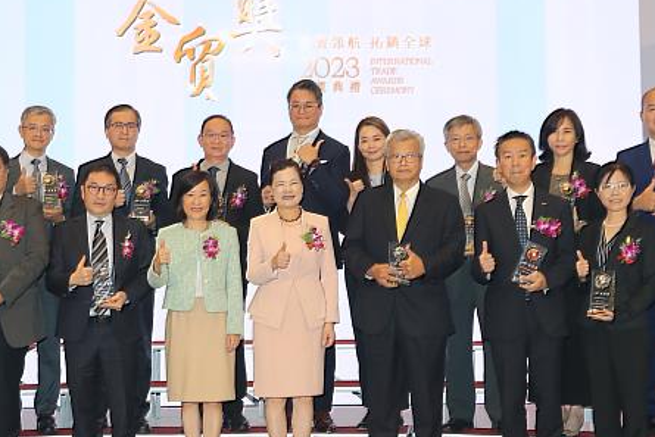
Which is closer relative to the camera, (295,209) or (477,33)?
(295,209)

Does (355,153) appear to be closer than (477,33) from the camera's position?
Yes

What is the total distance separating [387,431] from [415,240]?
83 centimetres

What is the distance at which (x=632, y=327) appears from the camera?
487 cm

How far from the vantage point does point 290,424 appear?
553 cm

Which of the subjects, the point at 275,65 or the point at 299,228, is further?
the point at 275,65

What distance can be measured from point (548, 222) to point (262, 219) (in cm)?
121

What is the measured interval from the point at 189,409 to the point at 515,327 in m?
1.44

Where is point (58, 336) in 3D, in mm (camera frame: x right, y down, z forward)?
(-1196, 524, 5203)

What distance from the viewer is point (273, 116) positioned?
24.5 ft

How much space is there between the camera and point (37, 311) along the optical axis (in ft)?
16.2

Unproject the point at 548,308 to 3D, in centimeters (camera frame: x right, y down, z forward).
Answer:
(91, 37, 498)

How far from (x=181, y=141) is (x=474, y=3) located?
2.05 meters

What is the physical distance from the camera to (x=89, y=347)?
4.97 meters

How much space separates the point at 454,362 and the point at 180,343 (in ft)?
4.45

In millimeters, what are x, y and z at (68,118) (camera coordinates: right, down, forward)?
(-1627, -628, 7328)

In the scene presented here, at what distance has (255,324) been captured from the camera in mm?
5119

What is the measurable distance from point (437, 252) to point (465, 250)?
0.97ft

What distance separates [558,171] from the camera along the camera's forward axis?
5438mm

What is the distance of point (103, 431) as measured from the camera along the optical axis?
17.8ft

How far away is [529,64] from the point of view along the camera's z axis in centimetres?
750
